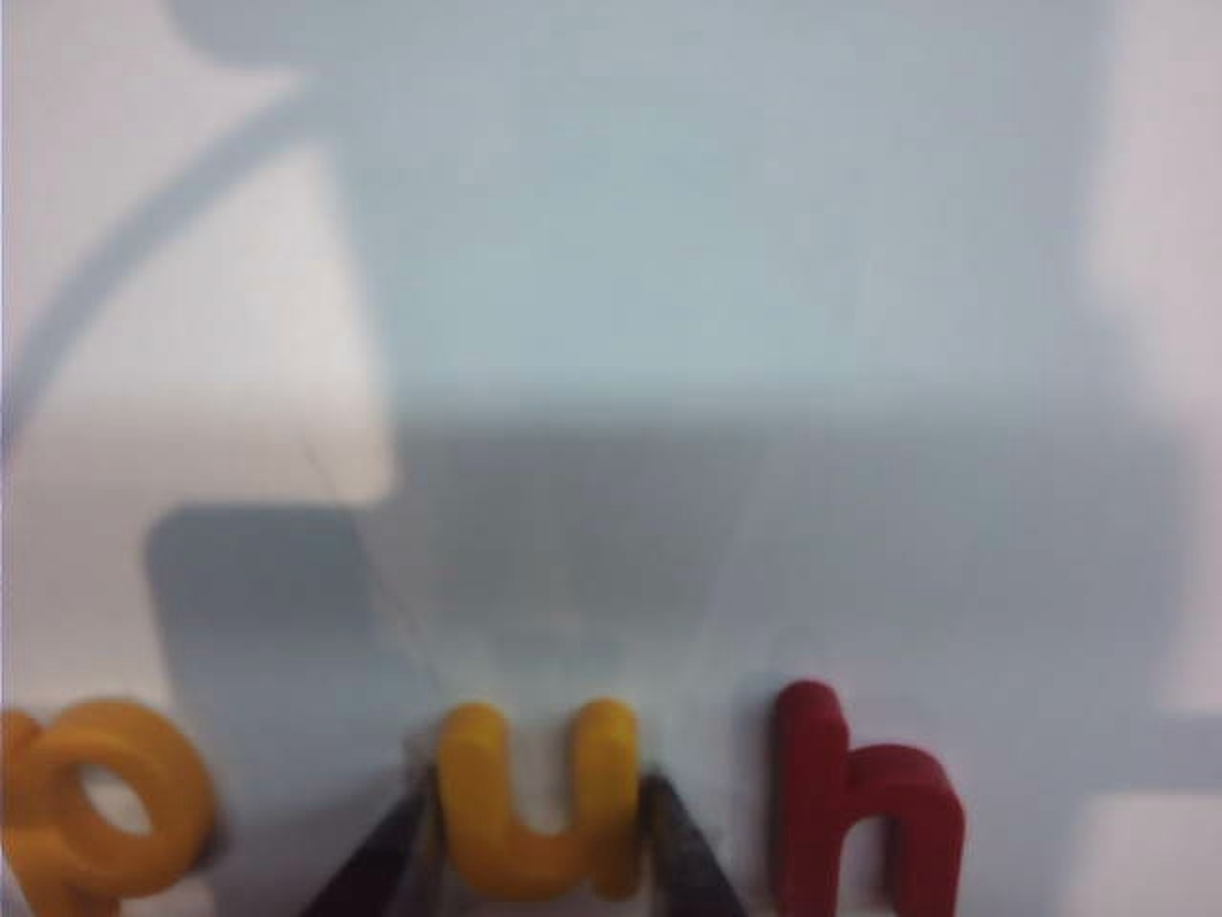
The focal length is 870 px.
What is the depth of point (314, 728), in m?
0.10
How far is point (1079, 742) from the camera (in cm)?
10.0
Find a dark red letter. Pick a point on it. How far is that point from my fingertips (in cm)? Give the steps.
Where the fingertips would meet: at (540, 793), depth ≈ 9.6 cm
Dark red letter: at (829, 788), depth ≈ 9.5 cm
Forward = object depth − fingertip depth = 9.5 − 9.6 = -0.1 cm
Right of the fingertips ≈ 3.1 cm
Down from the fingertips ≈ -0.1 cm
Total distance = √(forward² + right² + down²) = √((-0.1)² + 3.1² + (-0.1)²) = 3.1 cm
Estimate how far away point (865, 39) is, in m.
0.07
